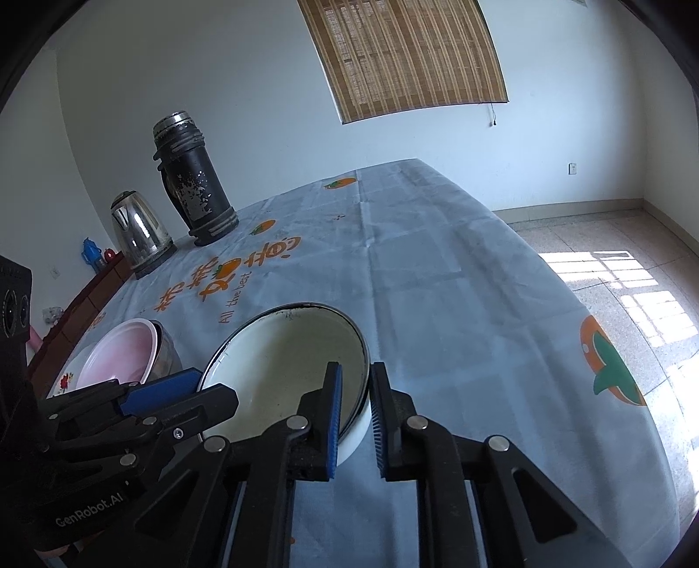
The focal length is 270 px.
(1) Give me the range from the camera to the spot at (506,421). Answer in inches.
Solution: 4.7 in, roughly.
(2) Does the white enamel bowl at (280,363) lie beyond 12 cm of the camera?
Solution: Yep
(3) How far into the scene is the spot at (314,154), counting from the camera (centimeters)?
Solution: About 157.8 cm.
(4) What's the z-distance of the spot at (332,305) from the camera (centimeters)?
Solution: Maybe 24.4 cm.
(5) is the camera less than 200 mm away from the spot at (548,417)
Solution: Yep
